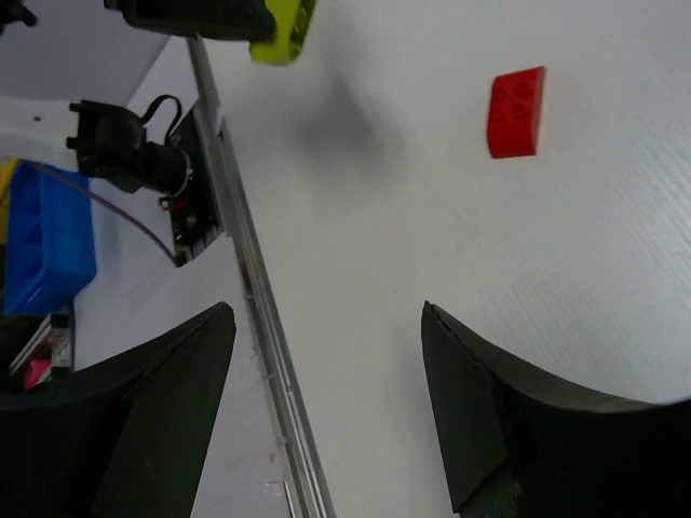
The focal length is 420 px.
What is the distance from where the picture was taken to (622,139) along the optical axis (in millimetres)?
260

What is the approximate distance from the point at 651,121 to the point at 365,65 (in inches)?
10.12

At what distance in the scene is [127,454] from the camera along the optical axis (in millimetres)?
78

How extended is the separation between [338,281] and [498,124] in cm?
18.8

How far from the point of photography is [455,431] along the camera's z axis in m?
0.106

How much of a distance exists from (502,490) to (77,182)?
3.160 feet

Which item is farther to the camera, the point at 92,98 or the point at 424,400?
the point at 92,98

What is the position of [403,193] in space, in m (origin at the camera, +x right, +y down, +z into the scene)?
(0.049, -0.061, 0.361)

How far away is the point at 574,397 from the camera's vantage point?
0.230ft

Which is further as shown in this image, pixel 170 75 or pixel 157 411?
pixel 170 75

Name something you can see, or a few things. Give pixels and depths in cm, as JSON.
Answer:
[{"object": "blue box", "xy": [43, 237], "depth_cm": 74.2}, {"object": "metal rail", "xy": [249, 281], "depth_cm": 48.3}]

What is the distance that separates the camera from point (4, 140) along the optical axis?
1.439ft

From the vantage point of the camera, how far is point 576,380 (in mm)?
256

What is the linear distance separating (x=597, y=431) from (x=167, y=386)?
0.084 meters

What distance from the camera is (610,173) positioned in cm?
26.1

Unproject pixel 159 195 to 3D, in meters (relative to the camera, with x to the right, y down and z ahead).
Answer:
(-0.291, -0.109, 0.657)

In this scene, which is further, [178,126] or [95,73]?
[95,73]

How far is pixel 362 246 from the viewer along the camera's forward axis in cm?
38.1
